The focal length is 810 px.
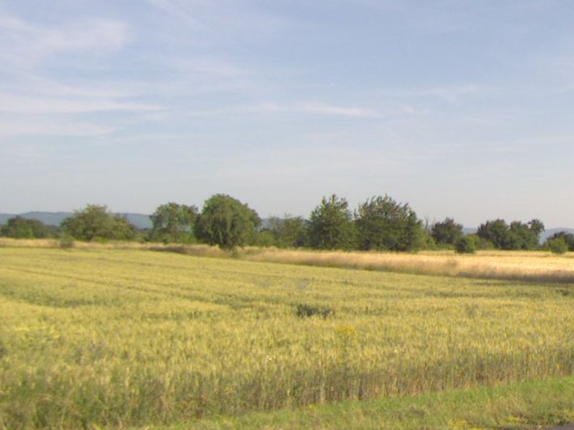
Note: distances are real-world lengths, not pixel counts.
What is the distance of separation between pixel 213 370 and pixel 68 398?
173 cm

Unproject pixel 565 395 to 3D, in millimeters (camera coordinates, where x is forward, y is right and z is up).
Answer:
(8480, 3065, -1930)

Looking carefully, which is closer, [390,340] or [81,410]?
[81,410]

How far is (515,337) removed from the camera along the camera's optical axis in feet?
45.2

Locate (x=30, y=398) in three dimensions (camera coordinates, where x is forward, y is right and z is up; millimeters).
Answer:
(9329, -2681, -1920)

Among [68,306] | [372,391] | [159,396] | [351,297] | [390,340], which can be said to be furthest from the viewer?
[351,297]

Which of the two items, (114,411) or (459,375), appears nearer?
(114,411)

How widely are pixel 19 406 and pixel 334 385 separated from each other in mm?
3903

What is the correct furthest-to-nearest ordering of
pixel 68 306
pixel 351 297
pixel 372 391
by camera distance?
pixel 351 297 > pixel 68 306 > pixel 372 391

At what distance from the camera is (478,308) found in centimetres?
2102

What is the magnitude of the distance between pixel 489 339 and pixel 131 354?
639 centimetres

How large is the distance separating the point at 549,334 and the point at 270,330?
5.19m

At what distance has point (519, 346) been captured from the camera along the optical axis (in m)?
12.8

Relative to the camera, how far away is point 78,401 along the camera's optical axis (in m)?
9.47

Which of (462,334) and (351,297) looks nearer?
(462,334)

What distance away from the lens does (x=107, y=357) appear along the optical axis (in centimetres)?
1172

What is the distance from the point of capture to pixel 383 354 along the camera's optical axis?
1166 cm

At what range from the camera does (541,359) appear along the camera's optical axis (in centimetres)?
1294

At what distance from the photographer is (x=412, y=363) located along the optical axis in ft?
37.2

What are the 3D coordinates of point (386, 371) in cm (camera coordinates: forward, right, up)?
(1123, 139, -211)

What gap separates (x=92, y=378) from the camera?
9804 millimetres

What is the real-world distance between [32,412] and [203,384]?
1.96 m

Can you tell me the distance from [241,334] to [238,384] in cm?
315
